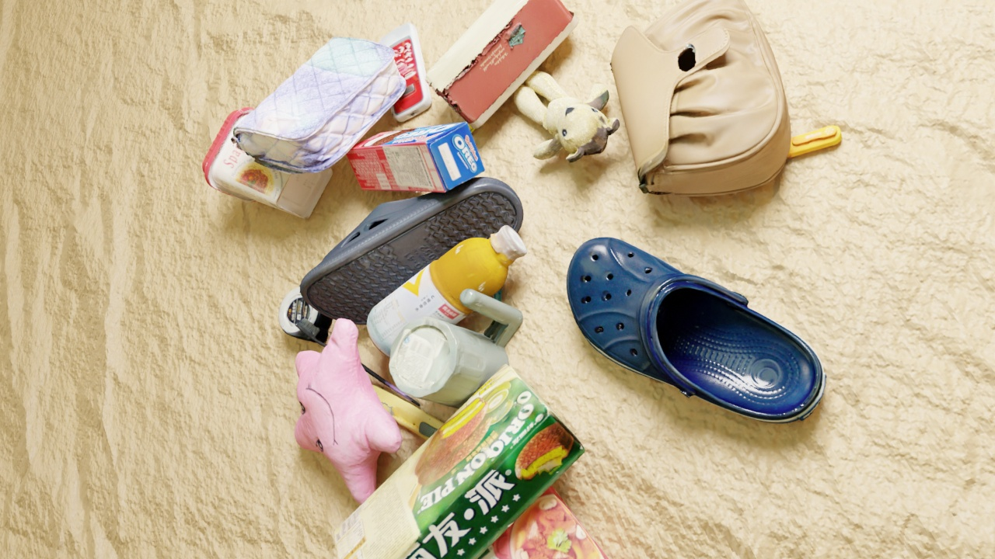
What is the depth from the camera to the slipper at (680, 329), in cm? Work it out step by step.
Opposite edges: (567, 274), (824, 392)
Real span parallel to the image plane ≈ 24.7 cm
Apparent span = √((824 - 567)² + (392 - 274)²) = 283 px
Focal length ≈ 710 px
Distance from the camera = focal length × real span / apparent span = 710 × 24.7 / 283 = 62.0 cm
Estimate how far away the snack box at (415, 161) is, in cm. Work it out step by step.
Opposite edges: (351, 168), (479, 152)
Real span parallel to the image plane ≈ 14.2 cm
Apparent span = √((479 - 351)² + (168 - 152)²) = 129 px
Distance from the camera = focal length × real span / apparent span = 710 × 14.2 / 129 = 78.2 cm
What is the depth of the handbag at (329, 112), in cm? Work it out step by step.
Opposite edges: (260, 163), (391, 48)
Real span parallel to the image plane ≈ 20.9 cm
Apparent span = √((391 - 260)² + (163 - 48)²) = 174 px
Distance from the camera = focal length × real span / apparent span = 710 × 20.9 / 174 = 85.3 cm
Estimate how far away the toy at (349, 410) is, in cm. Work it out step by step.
Opposite edges: (299, 351), (364, 502)
Real span parallel to the image plane ≈ 17.9 cm
Apparent span = √((364 - 299)² + (502 - 351)²) = 164 px
Distance from the camera = focal length × real span / apparent span = 710 × 17.9 / 164 = 77.5 cm
